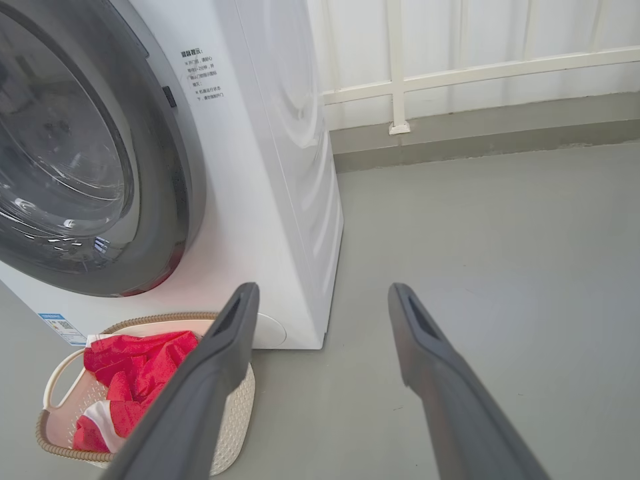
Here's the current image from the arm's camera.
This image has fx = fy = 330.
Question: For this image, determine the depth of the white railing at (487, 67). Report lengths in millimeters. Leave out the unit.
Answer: 940

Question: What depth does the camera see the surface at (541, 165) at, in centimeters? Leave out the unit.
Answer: 90.6

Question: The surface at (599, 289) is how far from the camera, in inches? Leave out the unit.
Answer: 21.7

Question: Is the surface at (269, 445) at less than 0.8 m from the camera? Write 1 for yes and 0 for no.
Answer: 1

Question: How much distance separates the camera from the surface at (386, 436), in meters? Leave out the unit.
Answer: 0.433

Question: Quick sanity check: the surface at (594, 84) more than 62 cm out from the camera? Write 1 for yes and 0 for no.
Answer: 1

